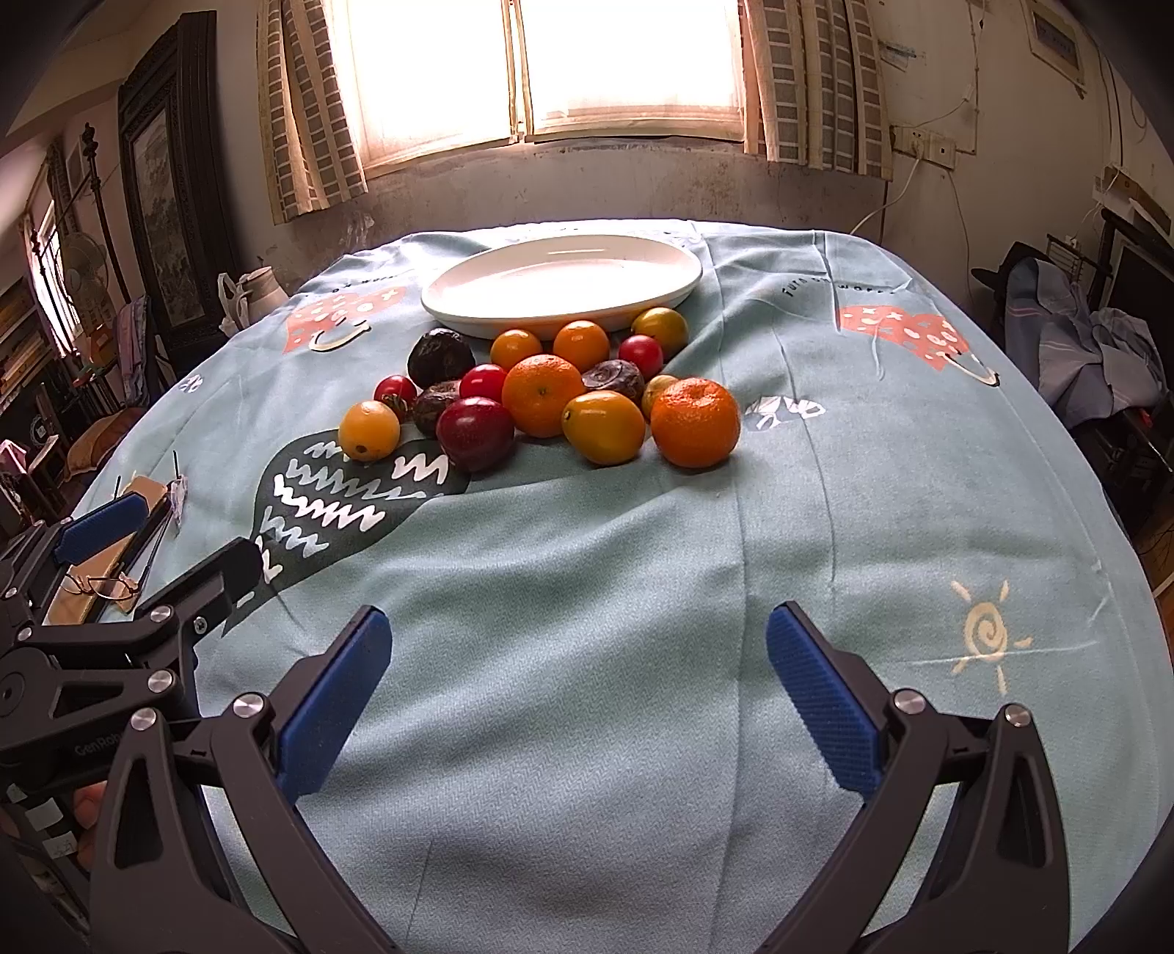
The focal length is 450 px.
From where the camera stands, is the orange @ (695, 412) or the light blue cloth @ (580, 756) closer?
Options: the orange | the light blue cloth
the light blue cloth
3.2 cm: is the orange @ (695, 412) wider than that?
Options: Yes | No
Yes
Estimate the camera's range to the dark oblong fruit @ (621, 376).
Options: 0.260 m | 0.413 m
0.260 m
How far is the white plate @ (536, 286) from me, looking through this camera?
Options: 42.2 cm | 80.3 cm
42.2 cm
